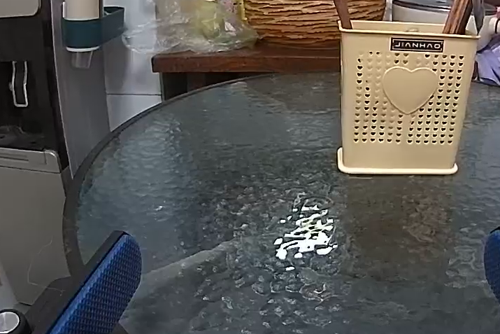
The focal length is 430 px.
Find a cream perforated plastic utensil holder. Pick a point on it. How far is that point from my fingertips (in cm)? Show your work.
Where the fingertips would meet: pixel (313, 219), depth ≈ 13.1 cm
Cream perforated plastic utensil holder: pixel (405, 74), depth ≈ 41.9 cm
Ahead = object depth − fingertip depth = 41.9 − 13.1 = 28.8 cm
Right of the fingertips ≈ 9.1 cm
Down from the fingertips ≈ -6.7 cm
Straight-line distance = √(ahead² + right² + down²) = √(28.8² + 9.1² + (-6.7)²) = 30.9 cm
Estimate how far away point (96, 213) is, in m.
0.368
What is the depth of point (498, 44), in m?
1.020
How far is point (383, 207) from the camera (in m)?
0.399
